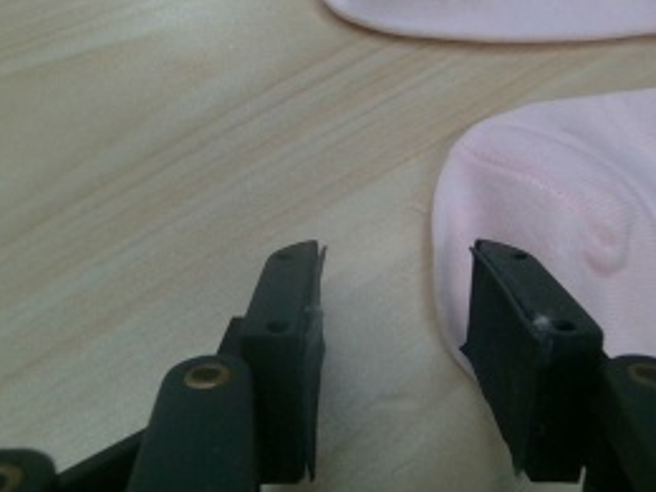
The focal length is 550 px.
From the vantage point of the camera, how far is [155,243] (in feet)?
0.392

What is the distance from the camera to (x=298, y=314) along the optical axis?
75 millimetres

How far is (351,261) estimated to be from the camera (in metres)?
0.119

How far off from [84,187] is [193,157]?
0.025 meters

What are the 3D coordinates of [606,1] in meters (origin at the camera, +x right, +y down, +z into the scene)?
(0.082, -0.072, 0.158)

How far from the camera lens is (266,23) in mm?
149

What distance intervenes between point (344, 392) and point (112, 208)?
0.065 m

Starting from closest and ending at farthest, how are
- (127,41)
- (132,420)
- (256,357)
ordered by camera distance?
(256,357)
(132,420)
(127,41)

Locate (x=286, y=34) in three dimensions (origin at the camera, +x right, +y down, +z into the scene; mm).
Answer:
(-11, -57, 147)

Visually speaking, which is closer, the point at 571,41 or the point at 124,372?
the point at 124,372

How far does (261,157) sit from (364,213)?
0.028m

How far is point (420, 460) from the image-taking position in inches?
4.01

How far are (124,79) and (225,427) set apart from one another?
0.108 m

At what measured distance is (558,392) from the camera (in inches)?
2.77

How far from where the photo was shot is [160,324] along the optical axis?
11.2cm

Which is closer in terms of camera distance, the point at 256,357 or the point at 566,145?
the point at 256,357

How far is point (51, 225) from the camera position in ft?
0.395

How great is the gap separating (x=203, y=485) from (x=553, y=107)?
0.416 ft

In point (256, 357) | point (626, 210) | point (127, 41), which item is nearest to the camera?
point (256, 357)

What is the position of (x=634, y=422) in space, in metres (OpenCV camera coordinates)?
(0.034, 0.020, 0.059)

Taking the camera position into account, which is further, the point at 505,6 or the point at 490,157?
the point at 505,6

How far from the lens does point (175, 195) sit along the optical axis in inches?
4.91
